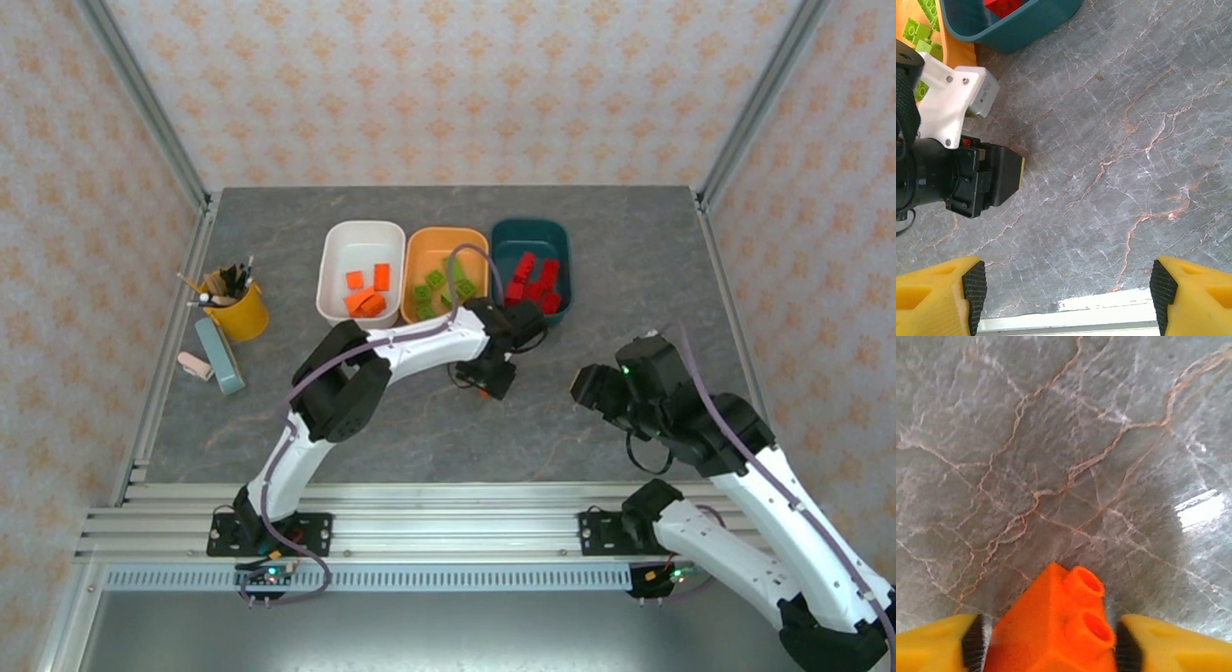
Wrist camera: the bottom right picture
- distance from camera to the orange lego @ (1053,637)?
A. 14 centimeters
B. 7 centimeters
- B
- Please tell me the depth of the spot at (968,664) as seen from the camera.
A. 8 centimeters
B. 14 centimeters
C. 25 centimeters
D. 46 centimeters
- A
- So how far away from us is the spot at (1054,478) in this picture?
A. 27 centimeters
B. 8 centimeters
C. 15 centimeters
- B
